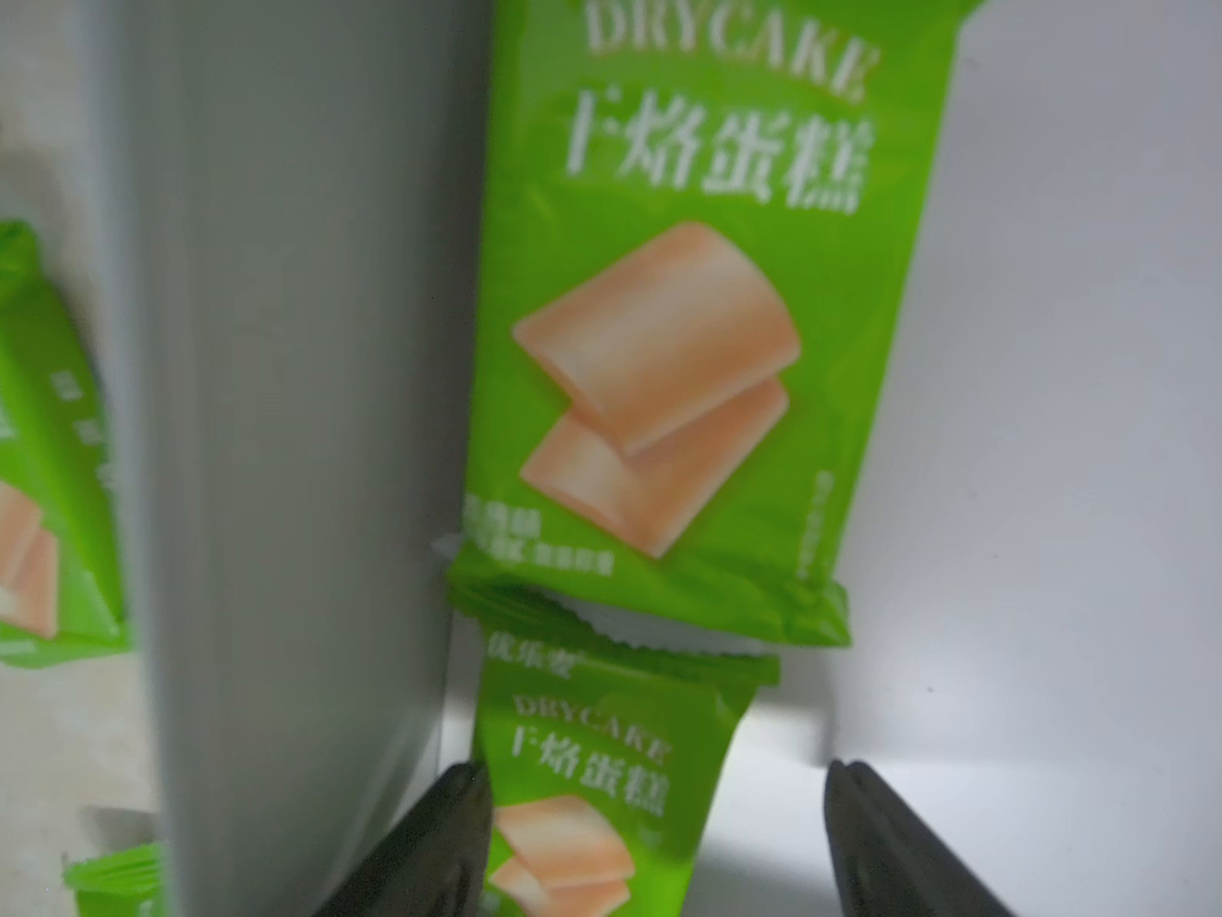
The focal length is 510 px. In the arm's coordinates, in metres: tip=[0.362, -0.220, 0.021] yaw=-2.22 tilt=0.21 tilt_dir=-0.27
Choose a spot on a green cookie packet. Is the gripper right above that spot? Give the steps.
Green cookie packet: pixel (589, 762)
Going straight down, the gripper lands at: (637, 766)
Gap right in the image ≈ -0.006 m
Gap up in the image ≈ 0.010 m
Image right, in the arm's axes = (cos(yaw), sin(yaw)) = (cos(-2.22), sin(-2.22)) = (-0.605, -0.797)
Image up, in the arm's axes = (-sin(yaw), cos(yaw)) = (0.797, -0.605)
Move = gap right · image right + gap up · image up = -0.006 · (-0.605, -0.797) + 0.010 · (0.797, -0.605) = (0.012, -0.001) m
Target = tip + move = (0.362, -0.220) + (0.012, -0.001) = (0.374, -0.221) m
Length of the move = √(0.012² + (-0.001)²) = 0.012 m
Lined up (within 0.02 m)? 0.012 < 0.02, so yes
